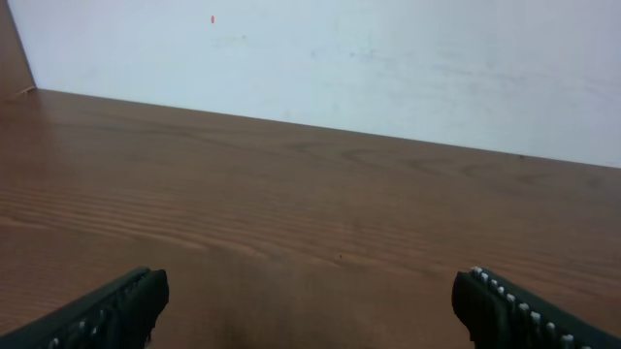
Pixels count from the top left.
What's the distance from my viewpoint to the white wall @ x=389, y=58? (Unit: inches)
21.3 inches
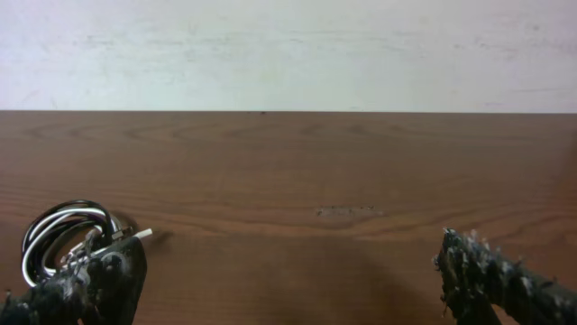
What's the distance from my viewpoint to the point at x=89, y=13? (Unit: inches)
20.9 inches
